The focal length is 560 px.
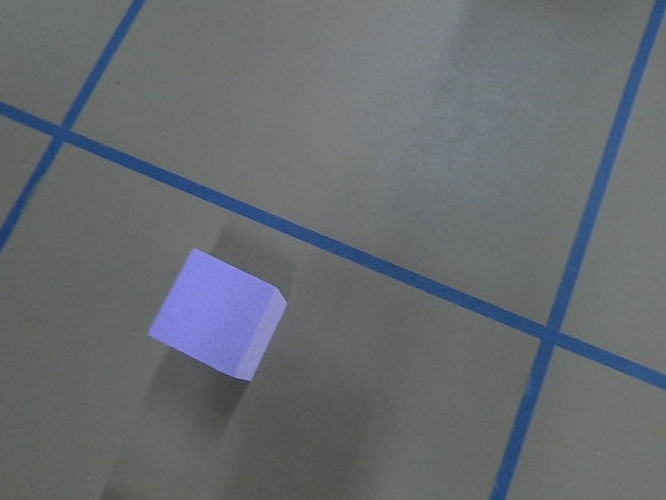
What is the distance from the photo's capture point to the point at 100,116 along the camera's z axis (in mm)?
443

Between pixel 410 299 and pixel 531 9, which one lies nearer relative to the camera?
pixel 410 299

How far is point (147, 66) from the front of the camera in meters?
0.453

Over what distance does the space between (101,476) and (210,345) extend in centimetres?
13.3

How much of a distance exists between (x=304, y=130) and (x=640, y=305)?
280 millimetres

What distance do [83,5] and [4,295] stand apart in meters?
0.249

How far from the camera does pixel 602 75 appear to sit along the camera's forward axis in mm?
442

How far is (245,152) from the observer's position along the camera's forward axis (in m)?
0.434

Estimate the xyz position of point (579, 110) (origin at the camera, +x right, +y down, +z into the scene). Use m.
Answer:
(0.193, -0.110, 0.435)

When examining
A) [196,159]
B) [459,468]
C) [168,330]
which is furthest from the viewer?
[196,159]

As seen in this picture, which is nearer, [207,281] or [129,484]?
[207,281]

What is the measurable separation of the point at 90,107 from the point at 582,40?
400 mm

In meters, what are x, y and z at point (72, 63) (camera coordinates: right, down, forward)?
(-0.213, -0.153, 0.455)

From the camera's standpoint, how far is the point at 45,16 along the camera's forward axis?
46.6cm

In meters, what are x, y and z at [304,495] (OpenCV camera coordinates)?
(-0.019, 0.165, 0.373)

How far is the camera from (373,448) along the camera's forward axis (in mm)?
379

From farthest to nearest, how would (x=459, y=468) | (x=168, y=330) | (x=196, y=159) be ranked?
(x=196, y=159), (x=459, y=468), (x=168, y=330)

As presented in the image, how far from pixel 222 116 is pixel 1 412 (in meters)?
0.269

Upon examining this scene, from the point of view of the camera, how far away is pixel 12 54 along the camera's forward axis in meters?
0.458

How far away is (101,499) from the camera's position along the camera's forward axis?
37.5 centimetres

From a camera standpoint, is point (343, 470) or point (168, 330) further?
point (343, 470)

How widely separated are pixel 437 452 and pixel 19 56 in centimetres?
45.2

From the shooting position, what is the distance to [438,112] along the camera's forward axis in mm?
438
